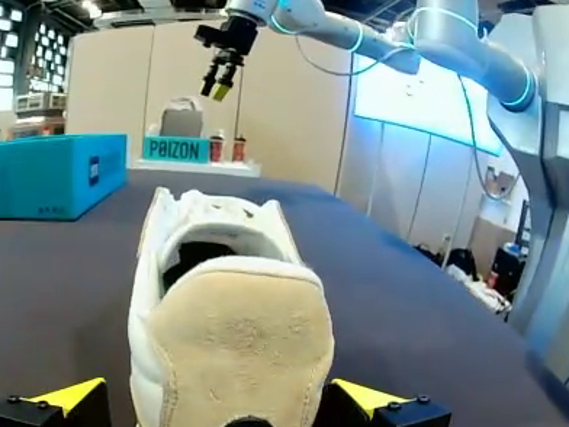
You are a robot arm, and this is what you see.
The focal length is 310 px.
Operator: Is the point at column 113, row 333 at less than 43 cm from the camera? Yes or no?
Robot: Yes.
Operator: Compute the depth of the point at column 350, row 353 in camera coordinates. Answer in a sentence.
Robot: In this image, the depth of the point at column 350, row 353 is roughly 23.4 cm.
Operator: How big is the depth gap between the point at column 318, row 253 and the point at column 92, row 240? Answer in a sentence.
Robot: With the point at column 92, row 240 set to zero depth, the point at column 318, row 253 sits at 10.1 cm.
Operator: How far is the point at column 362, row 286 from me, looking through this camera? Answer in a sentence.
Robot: From the viewpoint of this photo, the point at column 362, row 286 is 37.2 cm away.
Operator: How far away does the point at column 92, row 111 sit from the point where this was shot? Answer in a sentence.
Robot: From the lens, the point at column 92, row 111 is about 221.3 cm away.
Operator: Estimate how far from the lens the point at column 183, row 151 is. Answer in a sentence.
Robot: Relative to the camera, the point at column 183, row 151 sits at a depth of 178.5 cm.
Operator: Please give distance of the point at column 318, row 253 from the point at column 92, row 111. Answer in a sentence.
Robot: distance from the point at column 318, row 253 to the point at column 92, row 111 is roughly 262.6 cm
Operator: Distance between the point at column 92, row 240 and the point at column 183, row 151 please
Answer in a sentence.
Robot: In the real scene, the point at column 92, row 240 and the point at column 183, row 151 are separated by 152.5 cm, point to point.
